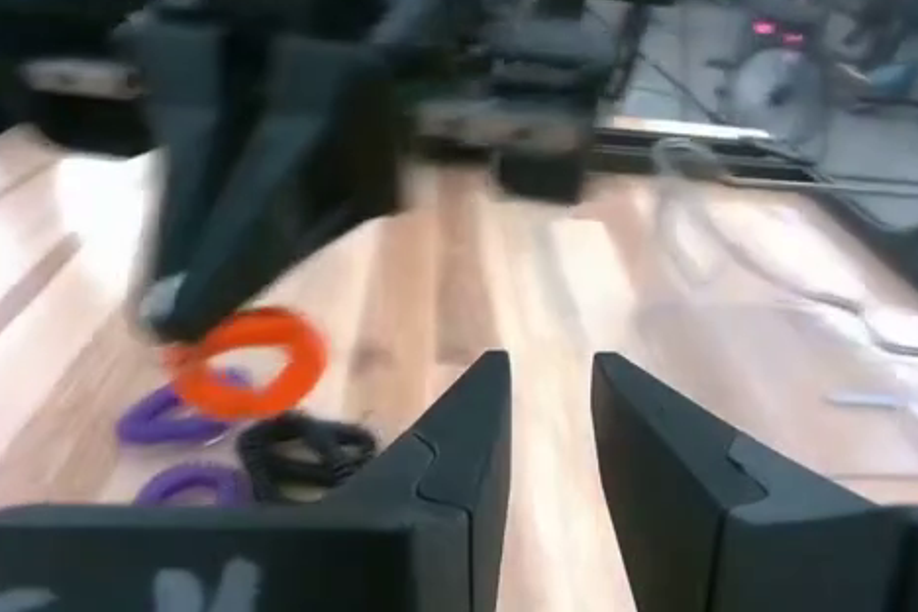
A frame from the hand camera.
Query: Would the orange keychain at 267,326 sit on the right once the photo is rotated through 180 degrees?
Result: yes
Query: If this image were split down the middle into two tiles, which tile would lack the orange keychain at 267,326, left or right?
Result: right
